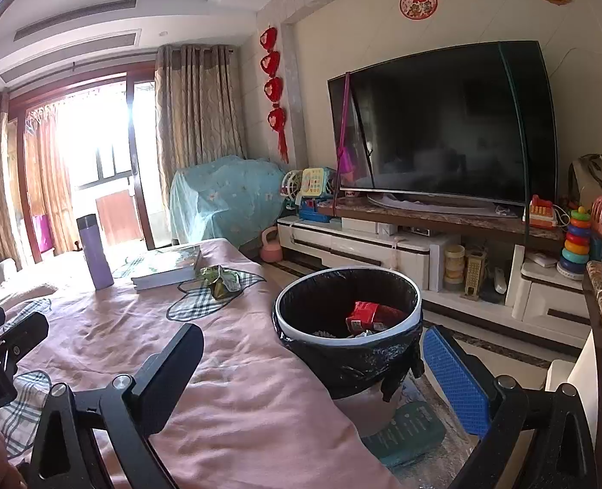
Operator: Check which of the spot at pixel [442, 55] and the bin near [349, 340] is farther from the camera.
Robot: spot at pixel [442, 55]
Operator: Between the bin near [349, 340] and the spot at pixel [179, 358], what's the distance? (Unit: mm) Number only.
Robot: 208
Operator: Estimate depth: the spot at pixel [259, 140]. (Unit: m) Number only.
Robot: 2.507
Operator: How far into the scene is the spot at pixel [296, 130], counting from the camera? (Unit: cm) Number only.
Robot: 194.6
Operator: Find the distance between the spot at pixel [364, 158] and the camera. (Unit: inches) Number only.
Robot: 55.8
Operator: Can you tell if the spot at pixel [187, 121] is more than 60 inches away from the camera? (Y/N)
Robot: Y
